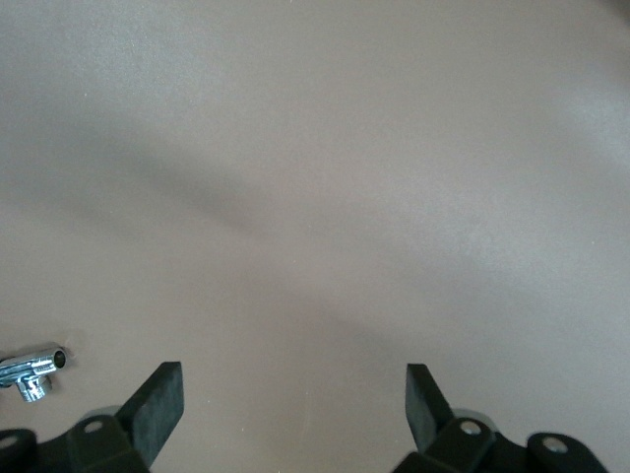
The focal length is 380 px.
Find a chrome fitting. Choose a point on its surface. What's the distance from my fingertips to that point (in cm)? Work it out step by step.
Where the fingertips would meet: at (294, 385), depth ~ 16.4 cm
Chrome fitting: at (34, 367), depth ~ 30.0 cm
Ahead = object depth - fingertip depth = 30.0 - 16.4 = 13.6 cm
Right of the fingertips ~ -21.4 cm
Down from the fingertips ~ 3.8 cm
Straight-line distance = sqrt(ahead**2 + right**2 + down**2) = sqrt(13.6**2 + (-21.4)**2 + 3.8**2) = 25.6 cm
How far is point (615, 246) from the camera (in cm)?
33.3
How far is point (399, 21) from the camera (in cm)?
27.7
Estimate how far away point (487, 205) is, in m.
0.315
